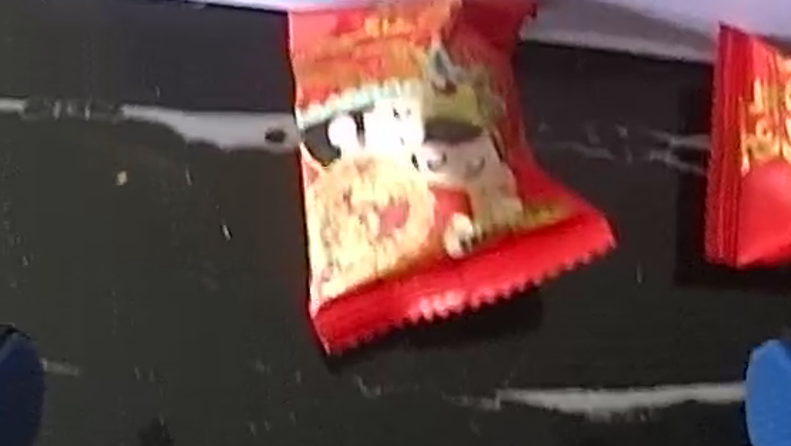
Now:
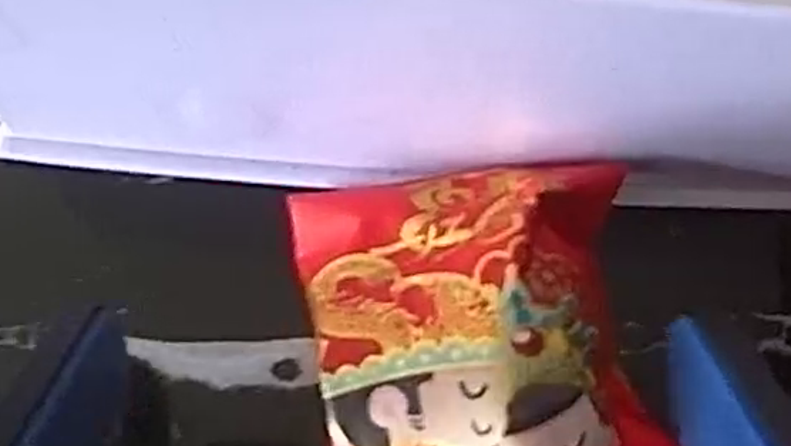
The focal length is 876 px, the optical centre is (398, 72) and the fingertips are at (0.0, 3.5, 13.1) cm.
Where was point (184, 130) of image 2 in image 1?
out of view
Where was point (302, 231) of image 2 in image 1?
[295, 35]
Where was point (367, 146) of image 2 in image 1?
out of view
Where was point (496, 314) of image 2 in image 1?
[423, 66]
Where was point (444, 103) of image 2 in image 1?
out of view
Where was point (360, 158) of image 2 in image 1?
out of view
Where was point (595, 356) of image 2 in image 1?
[502, 122]
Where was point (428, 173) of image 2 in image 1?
out of view
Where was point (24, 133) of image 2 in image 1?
out of view
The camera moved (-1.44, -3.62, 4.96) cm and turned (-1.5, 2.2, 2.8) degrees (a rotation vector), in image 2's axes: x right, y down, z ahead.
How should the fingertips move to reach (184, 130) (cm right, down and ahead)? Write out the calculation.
Same point in image 1: out of view, so can't triangulate
Depth ≈ 13.1 cm
Right of the camera = (x - centre x) × depth / focal length = (184 - 398) × 13.1 / 876 = -3.2 cm
Down from the camera = (y - centre y) × depth / focal length = (130 - 72) × 13.1 / 876 = 0.9 cm
Offset = (right, down, depth) - fingertips = (-3.2, 0.9, 13.1) - (0.0, 3.5, 13.1) = (-3.2, -2.6, 0.0) cm
Between the fingers? no
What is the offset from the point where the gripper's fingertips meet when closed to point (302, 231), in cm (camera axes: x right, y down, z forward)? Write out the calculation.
Same point in image 1: (295, 35)
Lens distortion: small
With the camera's turn undone = (295, 35) rotated by (1.5, -2.2, -2.8) degrees = (258, 18)
Shift in y = 18 - 231 = -213 px
Pixels from centre = 18 - 72 = -54 px
Depth = (focal length × move down - pixels from centre × move ahead) / shift = (876 × (-3.62) - (-54) × 4.96) / (-213) = (-3171.12 - (-267.84)) / (-213) = -2903.28 / (-213) = 13.6 cm
Right of the camera = (x - centre x) × depth / focal length = (302 - 398) × 13.6 / 876 = -1.5 cm
Down from the camera = (y - centre y) × depth / focal length = (231 - 72) × 13.6 / 876 = 2.5 cm
Offset = (right, down, depth) - fingertips = (-1.5, 2.5, 13.6) - (0.0, 3.5, 13.1) = (-1.5, -1.0, 0.5) cm
Between the fingers? maybe
